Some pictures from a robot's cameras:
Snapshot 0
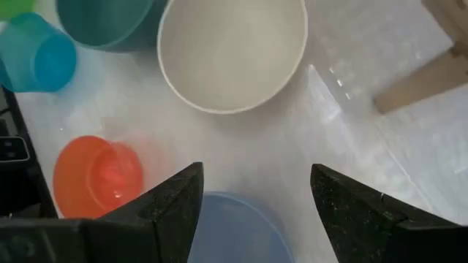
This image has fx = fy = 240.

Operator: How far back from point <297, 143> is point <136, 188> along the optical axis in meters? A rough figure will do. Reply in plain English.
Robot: That's about 0.05 metres.
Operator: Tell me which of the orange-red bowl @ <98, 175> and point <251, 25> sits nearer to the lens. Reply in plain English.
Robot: I'd say point <251, 25>.
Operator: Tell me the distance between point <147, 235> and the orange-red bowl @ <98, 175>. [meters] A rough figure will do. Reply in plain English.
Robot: It's about 0.34 metres.
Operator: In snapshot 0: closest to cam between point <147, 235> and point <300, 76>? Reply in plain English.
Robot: Point <147, 235>.
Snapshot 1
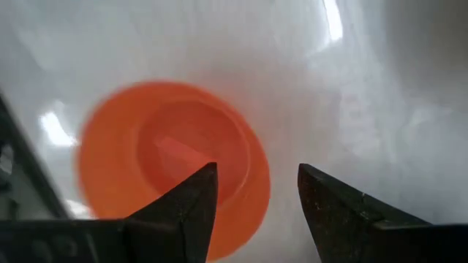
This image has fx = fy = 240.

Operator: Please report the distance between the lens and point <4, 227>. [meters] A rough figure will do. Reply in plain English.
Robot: Point <4, 227> sits about 0.03 metres away.
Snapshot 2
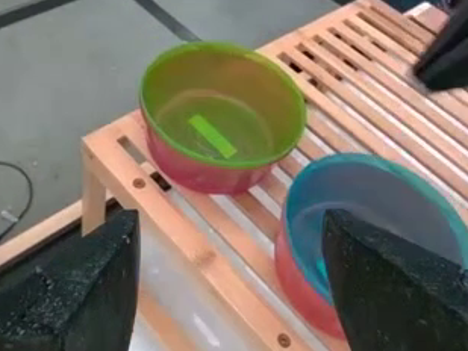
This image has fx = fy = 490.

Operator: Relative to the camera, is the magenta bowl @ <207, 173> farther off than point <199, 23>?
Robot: no
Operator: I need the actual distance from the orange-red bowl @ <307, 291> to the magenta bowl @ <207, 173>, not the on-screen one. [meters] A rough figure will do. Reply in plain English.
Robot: Around 0.10 metres.
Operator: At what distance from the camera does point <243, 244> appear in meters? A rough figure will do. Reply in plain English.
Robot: Around 0.34 metres.
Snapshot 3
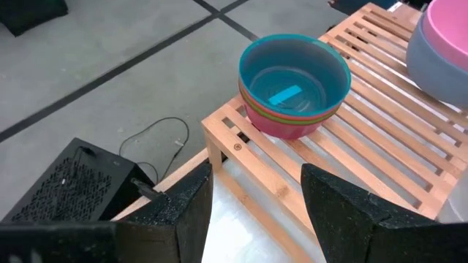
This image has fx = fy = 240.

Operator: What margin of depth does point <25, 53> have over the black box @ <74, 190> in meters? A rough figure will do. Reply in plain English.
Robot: Around 1.11 metres deeper.
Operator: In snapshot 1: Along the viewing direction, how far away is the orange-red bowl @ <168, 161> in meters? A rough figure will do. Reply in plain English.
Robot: 0.19 metres from the camera.
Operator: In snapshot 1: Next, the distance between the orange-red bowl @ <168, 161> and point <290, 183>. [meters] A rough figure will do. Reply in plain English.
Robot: That's roughly 0.10 metres.
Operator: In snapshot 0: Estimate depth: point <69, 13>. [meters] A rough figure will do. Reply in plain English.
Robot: 0.30 metres from the camera.
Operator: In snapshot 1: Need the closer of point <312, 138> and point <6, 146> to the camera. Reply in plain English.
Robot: Point <312, 138> is nearer.
